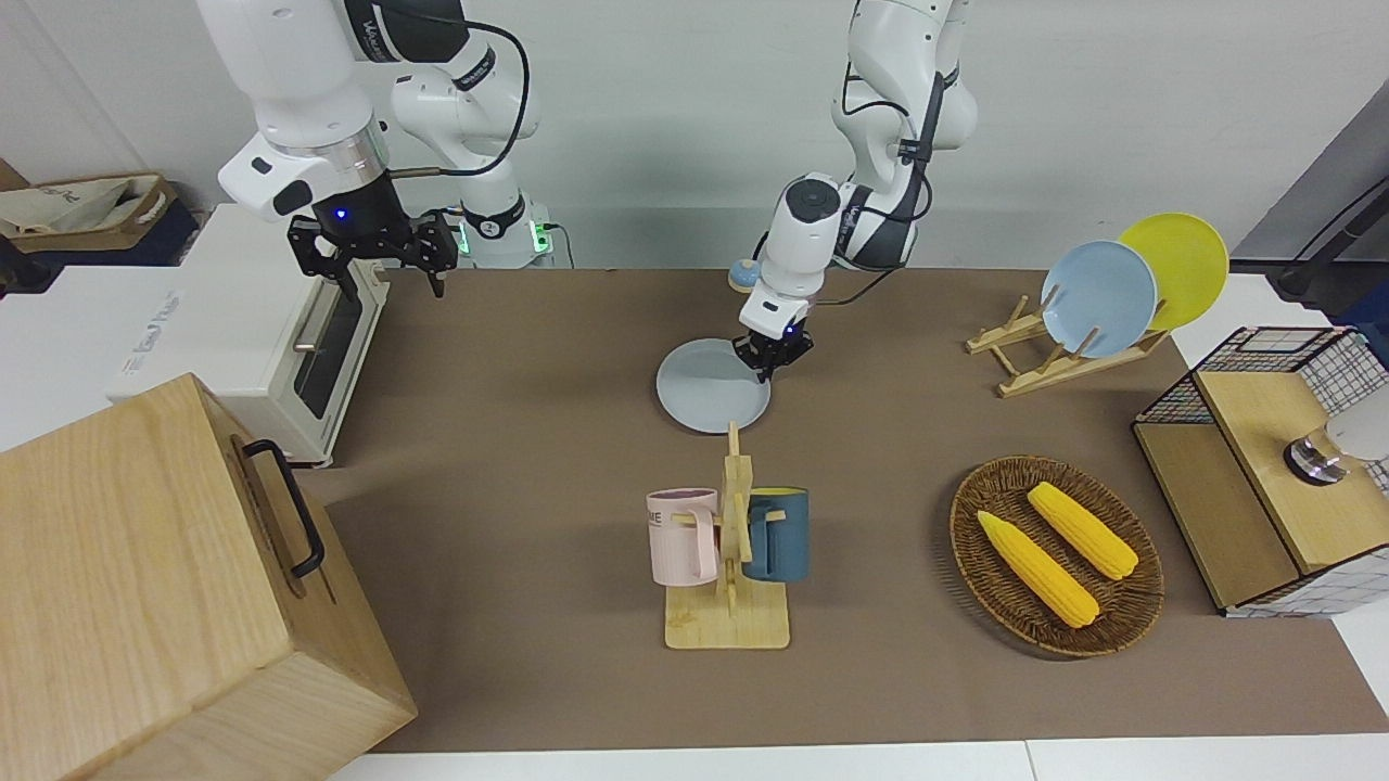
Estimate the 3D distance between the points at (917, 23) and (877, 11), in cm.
5.1
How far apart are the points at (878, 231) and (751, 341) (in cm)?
24.4
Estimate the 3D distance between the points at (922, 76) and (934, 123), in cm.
5.8
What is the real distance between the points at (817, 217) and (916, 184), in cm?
15.8
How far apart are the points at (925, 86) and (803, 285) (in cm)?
28.5
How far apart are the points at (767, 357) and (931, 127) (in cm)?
38.8
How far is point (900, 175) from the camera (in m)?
0.865
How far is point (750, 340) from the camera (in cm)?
100.6
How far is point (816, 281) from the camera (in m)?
0.897
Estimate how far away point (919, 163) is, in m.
0.855
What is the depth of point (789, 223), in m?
0.822
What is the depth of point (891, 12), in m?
0.806
